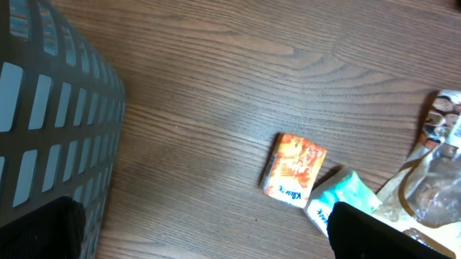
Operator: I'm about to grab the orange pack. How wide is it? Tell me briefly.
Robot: Approximately 55 mm.
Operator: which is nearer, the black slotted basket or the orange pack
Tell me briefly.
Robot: the black slotted basket
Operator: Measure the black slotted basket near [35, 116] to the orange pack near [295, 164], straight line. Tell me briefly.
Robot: Straight line: 266 mm.
